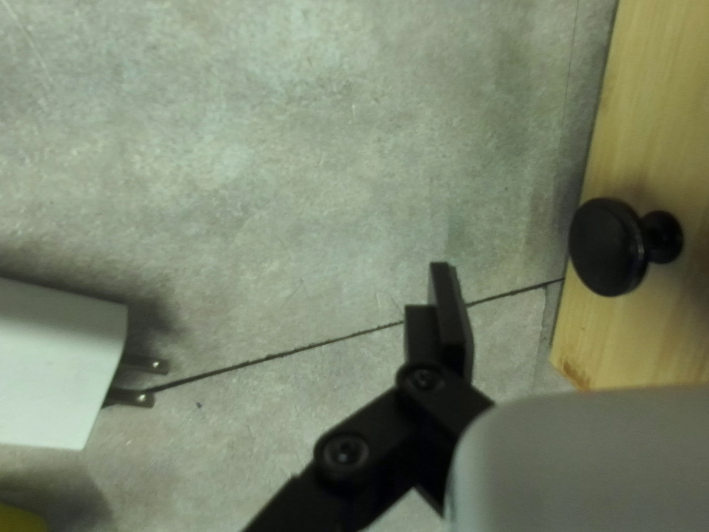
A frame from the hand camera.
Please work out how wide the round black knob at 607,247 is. 3 cm.
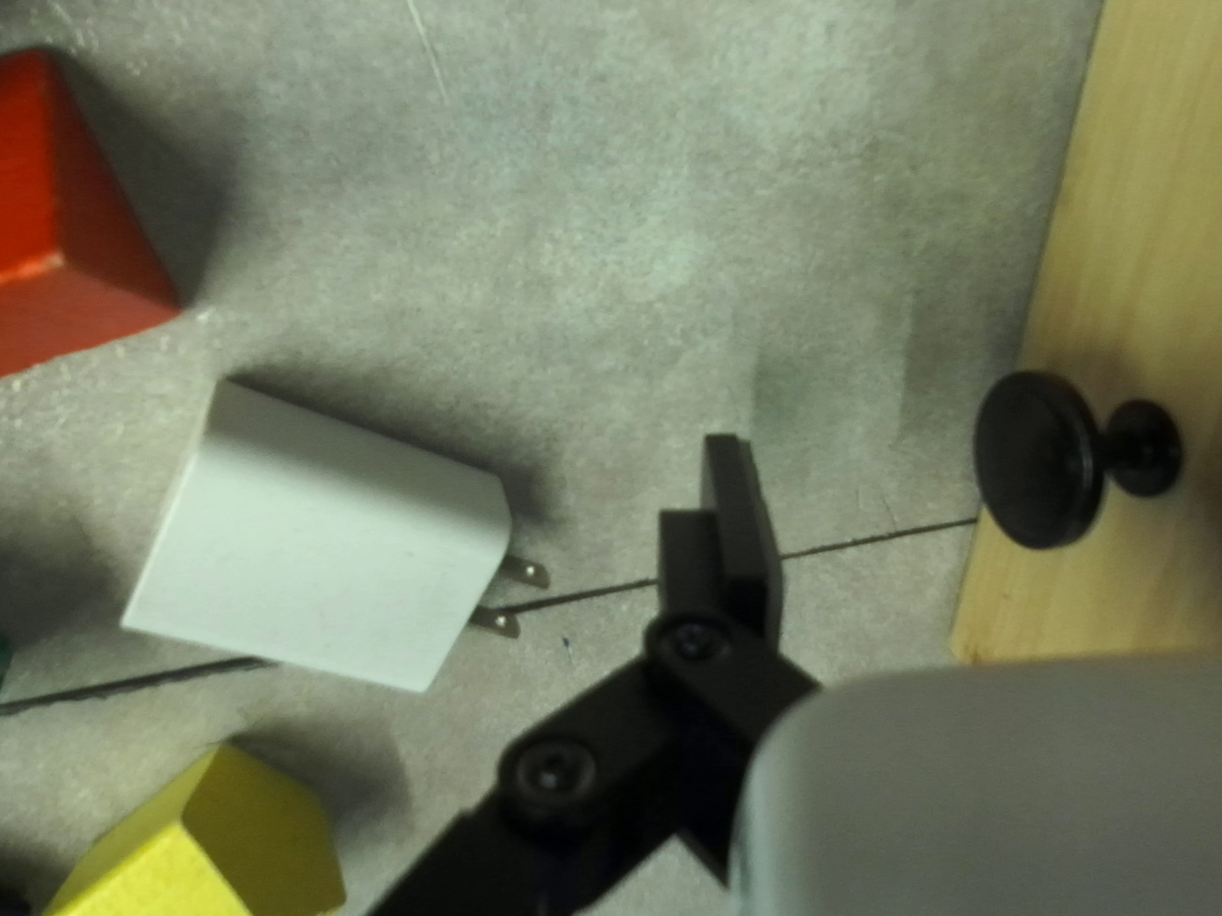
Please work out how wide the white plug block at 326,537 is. 5 cm.
